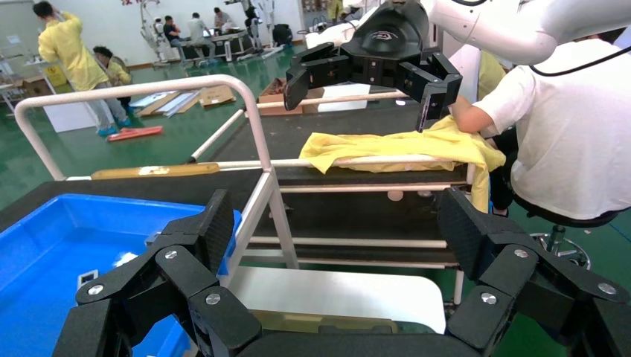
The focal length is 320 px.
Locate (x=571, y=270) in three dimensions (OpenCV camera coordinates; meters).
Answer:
(0.079, 0.027, 0.099)

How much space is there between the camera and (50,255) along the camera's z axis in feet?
1.798

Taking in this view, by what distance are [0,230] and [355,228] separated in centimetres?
133.5

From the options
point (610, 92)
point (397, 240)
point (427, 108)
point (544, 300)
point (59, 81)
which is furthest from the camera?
point (59, 81)

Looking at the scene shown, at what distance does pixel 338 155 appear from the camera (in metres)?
1.220

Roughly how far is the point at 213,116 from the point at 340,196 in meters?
3.483

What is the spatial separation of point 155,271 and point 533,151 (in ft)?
5.043

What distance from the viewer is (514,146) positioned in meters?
1.519

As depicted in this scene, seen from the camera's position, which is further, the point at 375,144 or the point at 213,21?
the point at 213,21

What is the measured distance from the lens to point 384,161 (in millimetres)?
1162

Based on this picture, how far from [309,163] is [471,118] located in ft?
2.125

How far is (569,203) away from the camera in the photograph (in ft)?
4.389

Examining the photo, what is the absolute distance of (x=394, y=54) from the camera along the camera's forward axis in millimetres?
318

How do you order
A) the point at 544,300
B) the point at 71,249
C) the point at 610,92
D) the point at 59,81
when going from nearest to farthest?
the point at 544,300 → the point at 71,249 → the point at 610,92 → the point at 59,81

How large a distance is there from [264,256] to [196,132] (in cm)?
346.9

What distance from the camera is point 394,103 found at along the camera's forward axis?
6.117 feet

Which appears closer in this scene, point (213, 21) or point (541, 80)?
point (541, 80)

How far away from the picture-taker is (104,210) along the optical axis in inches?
23.01

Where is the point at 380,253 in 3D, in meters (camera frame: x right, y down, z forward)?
(0.309, 0.340, 1.555)

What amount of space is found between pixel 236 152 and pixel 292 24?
5.910 m

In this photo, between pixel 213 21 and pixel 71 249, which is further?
pixel 213 21

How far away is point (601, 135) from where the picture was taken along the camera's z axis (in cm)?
112.5

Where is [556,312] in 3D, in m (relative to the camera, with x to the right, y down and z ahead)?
(0.074, 0.040, 0.098)
